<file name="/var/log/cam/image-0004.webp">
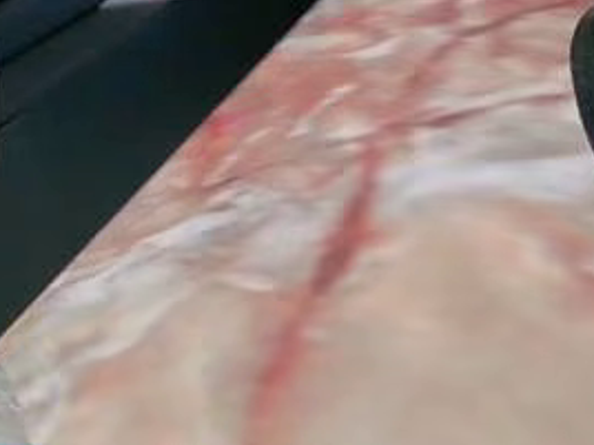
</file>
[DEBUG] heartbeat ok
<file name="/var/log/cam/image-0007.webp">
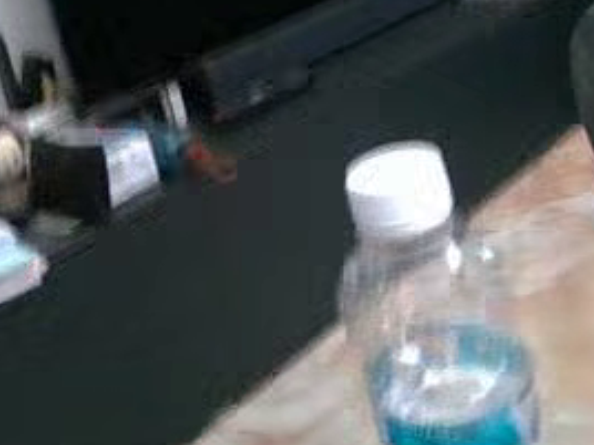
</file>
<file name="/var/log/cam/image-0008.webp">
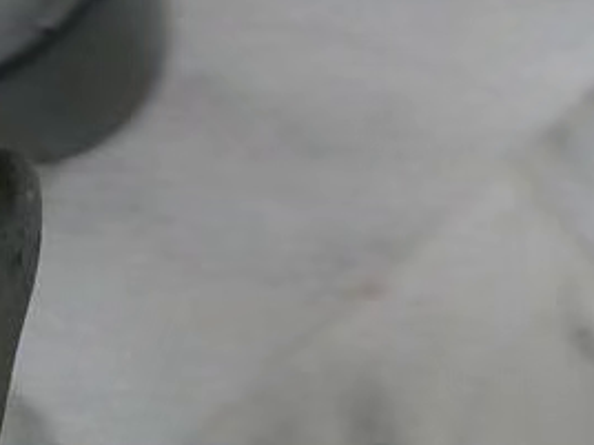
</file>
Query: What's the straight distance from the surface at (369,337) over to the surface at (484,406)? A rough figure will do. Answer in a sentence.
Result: The vector from the surface at (369,337) to the surface at (484,406) has a length of 10 centimeters.
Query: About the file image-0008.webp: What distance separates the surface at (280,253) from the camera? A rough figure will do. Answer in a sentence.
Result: The camera is separated from the surface at (280,253) by 72 centimeters.
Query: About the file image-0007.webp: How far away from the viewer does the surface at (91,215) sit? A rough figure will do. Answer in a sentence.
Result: From the lens, the surface at (91,215) is about 107 centimeters away.
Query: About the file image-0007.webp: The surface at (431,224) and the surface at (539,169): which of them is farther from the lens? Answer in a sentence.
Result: Looking at the surface at (431,224) and the surface at (539,169), the one further back is the surface at (539,169).
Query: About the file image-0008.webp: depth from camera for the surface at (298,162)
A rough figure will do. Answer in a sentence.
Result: The surface at (298,162) appears at a camera distance of 73 centimeters.
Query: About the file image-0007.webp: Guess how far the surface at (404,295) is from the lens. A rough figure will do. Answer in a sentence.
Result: The surface at (404,295) has a depth from the camera of 27 centimeters.
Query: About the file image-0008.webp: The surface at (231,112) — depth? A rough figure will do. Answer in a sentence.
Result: The camera sees the surface at (231,112) at a depth of 74 centimeters.
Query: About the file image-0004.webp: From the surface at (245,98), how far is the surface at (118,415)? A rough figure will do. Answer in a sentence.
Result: The actual distance between the surface at (245,98) and the surface at (118,415) is close to 31 centimeters.
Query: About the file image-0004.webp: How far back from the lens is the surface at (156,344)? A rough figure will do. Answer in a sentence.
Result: Relative to the camera, the surface at (156,344) sits at a depth of 40 centimeters.
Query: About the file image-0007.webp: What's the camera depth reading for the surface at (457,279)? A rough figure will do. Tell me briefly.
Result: The surface at (457,279) sits 27 centimeters from the camera.
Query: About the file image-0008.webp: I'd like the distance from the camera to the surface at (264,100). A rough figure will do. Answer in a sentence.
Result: The surface at (264,100) appears at a camera distance of 74 centimeters.
